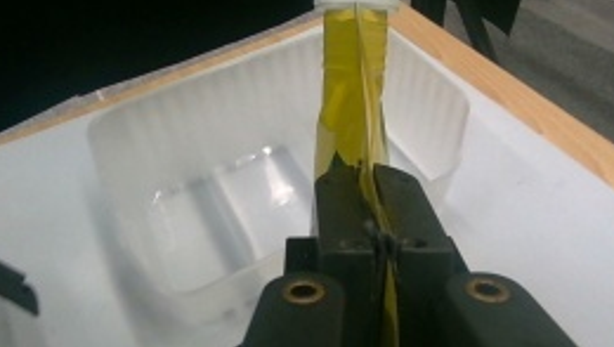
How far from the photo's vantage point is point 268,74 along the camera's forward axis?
0.401 metres

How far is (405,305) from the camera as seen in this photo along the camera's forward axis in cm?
7.8

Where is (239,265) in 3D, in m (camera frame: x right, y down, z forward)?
(-0.048, 0.067, 0.372)

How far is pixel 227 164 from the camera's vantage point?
1.424ft

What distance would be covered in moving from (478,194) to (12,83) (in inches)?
48.76

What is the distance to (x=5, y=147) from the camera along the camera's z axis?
47.7cm

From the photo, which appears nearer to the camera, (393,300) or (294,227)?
(393,300)

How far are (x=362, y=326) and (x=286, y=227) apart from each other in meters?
0.314

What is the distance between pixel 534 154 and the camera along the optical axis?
1.390ft

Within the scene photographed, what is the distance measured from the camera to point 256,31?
1.588 meters

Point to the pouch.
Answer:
(357, 90)

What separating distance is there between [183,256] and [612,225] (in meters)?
0.318

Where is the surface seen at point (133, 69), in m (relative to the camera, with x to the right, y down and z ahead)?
(-0.482, -0.289, 1.440)

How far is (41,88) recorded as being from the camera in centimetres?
131.9

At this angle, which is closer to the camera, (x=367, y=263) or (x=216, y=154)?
(x=367, y=263)

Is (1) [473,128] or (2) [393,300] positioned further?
(1) [473,128]

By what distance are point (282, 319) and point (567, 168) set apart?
40.8cm

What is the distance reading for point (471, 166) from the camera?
419mm
